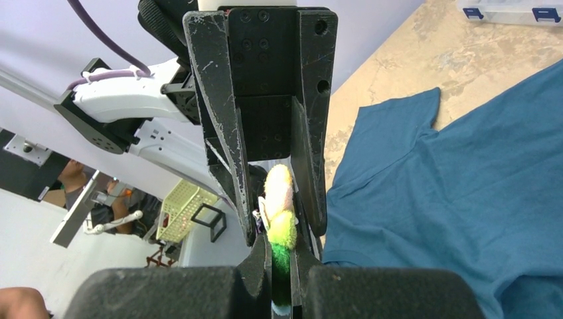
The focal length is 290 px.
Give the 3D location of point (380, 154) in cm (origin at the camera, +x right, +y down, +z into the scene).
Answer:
(16.5, -1.5, 50.7)

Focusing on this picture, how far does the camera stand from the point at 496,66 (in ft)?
1.37

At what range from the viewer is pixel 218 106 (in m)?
0.15

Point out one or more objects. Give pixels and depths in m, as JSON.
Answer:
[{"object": "brooch", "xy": [279, 199], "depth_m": 0.121}, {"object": "shirt", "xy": [465, 199], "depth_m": 0.354}]

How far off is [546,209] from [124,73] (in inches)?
19.90

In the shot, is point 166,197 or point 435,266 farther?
point 166,197

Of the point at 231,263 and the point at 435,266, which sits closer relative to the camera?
the point at 435,266

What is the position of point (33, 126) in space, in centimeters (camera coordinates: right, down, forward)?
(-83.1, -12.0, 93.4)

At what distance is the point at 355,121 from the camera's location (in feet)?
2.03

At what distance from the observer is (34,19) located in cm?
63.2

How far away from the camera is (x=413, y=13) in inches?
25.58

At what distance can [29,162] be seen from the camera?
1.06 m

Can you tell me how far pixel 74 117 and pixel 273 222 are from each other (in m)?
0.42

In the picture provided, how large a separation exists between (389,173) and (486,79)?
0.19 m

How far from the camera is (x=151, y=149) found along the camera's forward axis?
480mm

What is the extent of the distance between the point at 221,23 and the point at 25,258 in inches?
110.15

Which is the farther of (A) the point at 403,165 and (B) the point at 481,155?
(A) the point at 403,165

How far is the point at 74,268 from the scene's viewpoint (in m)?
2.22
